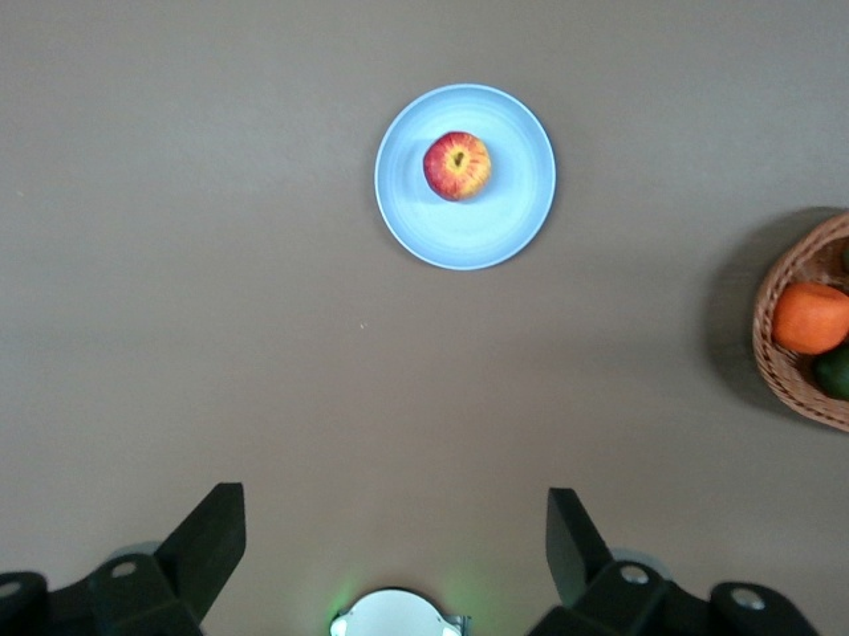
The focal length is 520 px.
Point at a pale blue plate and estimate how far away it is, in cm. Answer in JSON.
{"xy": [495, 235], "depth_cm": 59.2}
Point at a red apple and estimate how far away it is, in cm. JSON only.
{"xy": [457, 167], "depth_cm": 52.6}
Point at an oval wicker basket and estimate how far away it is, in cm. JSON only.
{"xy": [772, 346], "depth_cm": 56.1}
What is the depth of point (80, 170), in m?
0.618
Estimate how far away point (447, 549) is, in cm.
71.2
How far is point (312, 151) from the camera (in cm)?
59.5
